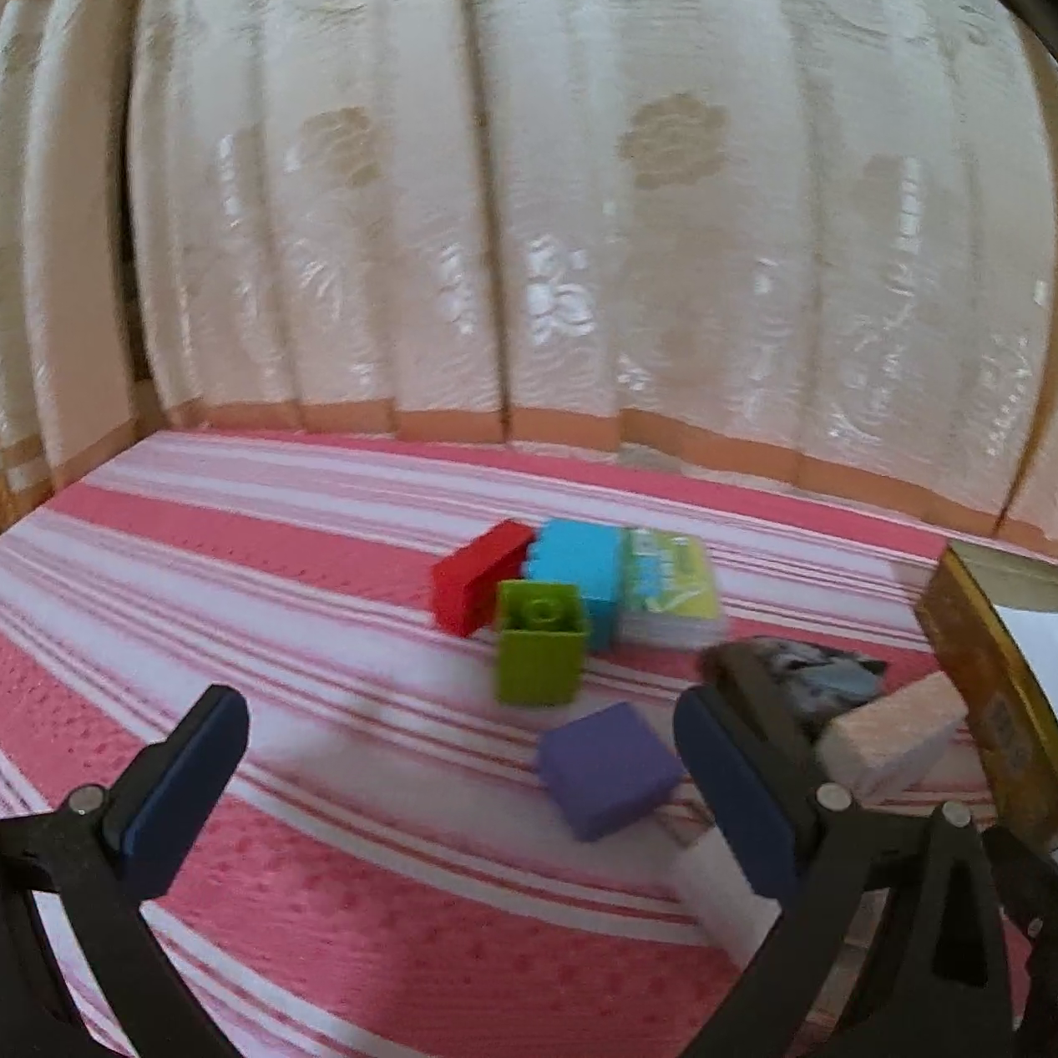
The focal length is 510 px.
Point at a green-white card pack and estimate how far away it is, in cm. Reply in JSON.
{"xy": [671, 595], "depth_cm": 21.8}
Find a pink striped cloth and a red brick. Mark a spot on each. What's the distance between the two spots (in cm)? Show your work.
Pink striped cloth: at (225, 574), depth ≈ 27.4 cm
Red brick: at (479, 574), depth ≈ 21.9 cm
Difference in the image plane ≈ 14.5 cm
Depth difference = 27.4 - 21.9 = 5.5 cm
Distance = √(difference in the image plane² + depth difference²) = √(14.5² + 5.5²) = 15.5 cm
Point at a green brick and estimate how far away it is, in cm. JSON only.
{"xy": [539, 641], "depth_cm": 17.7}
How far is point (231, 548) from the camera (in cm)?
29.7
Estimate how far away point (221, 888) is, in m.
0.126
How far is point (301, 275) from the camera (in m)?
0.372
